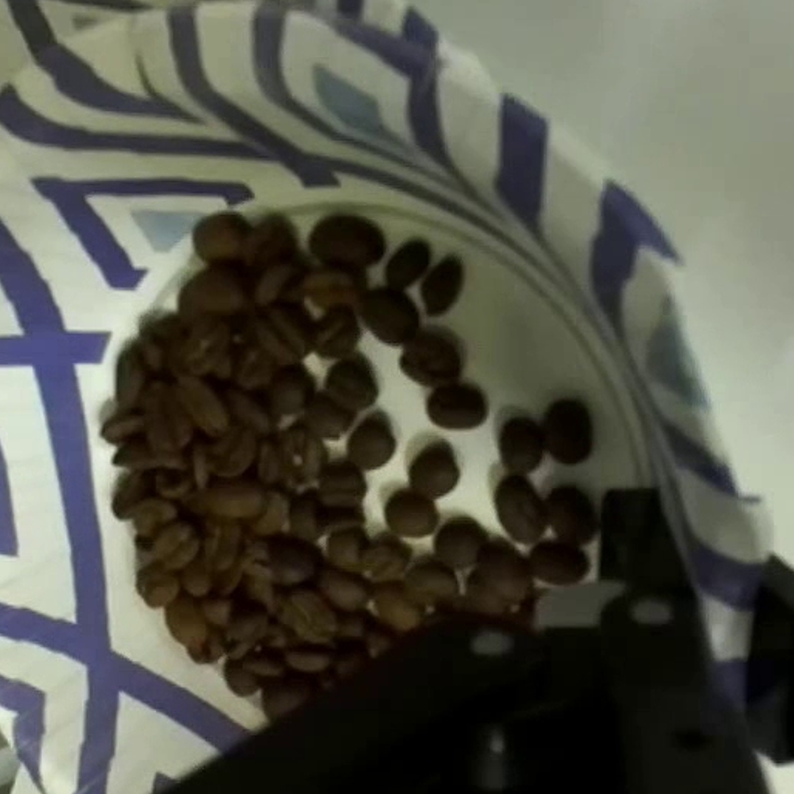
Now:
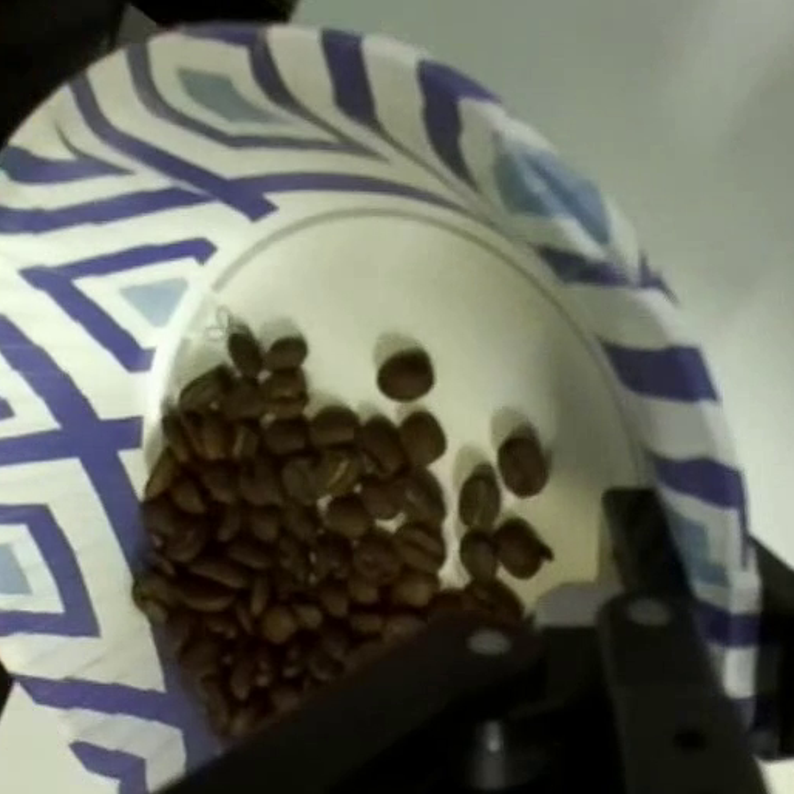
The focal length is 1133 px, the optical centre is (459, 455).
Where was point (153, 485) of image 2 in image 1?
hidden
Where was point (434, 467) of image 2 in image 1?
hidden
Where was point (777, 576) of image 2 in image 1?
on the gripper
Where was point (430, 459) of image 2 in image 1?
hidden
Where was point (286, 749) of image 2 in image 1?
on the gripper
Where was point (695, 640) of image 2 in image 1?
on the gripper
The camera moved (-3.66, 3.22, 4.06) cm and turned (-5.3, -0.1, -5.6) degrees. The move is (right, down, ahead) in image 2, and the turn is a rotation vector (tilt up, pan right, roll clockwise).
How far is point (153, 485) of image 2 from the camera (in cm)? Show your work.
In image 1: hidden, so can't triangulate
Depth ≈ 21.7 cm
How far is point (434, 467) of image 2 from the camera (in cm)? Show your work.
In image 1: hidden, so can't triangulate
Depth ≈ 20.3 cm
